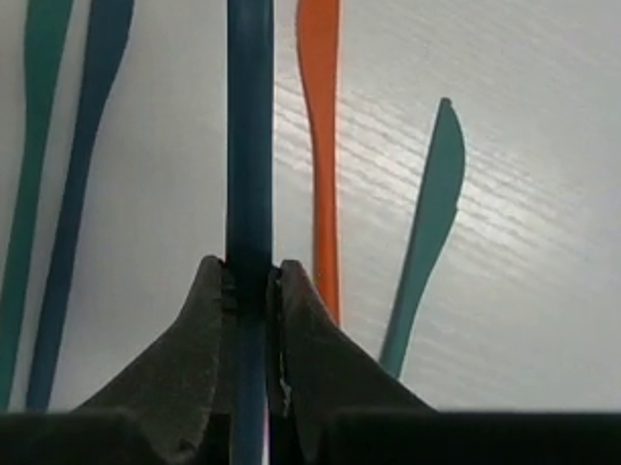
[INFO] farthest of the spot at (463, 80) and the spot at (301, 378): the spot at (463, 80)
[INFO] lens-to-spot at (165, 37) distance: 25.8cm
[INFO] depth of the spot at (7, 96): 25.3cm
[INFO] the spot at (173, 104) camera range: 26.2cm
